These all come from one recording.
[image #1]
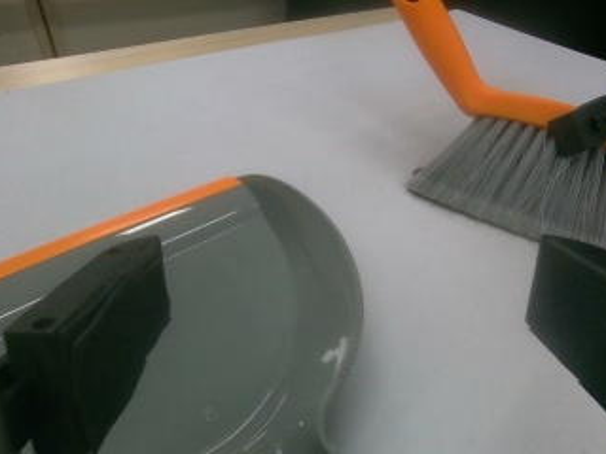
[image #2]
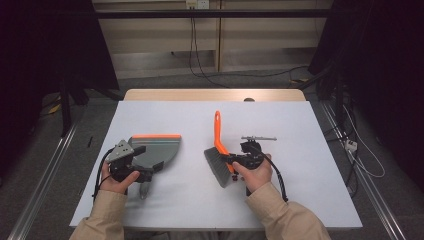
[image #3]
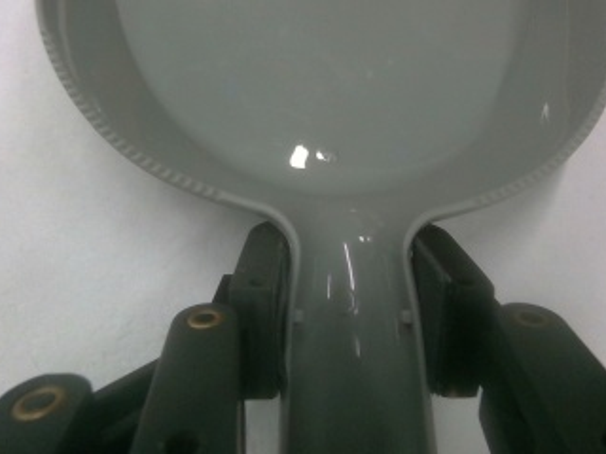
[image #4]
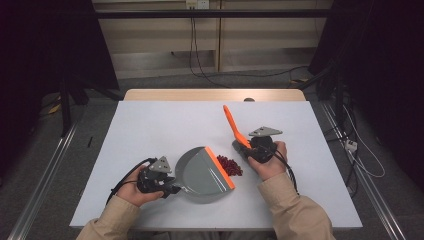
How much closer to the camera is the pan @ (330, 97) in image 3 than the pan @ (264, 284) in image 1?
56 millimeters
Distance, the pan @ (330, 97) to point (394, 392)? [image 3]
Around 97 millimeters
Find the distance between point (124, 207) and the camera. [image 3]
Around 130 millimeters
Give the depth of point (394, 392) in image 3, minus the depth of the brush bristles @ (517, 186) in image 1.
-168 millimeters
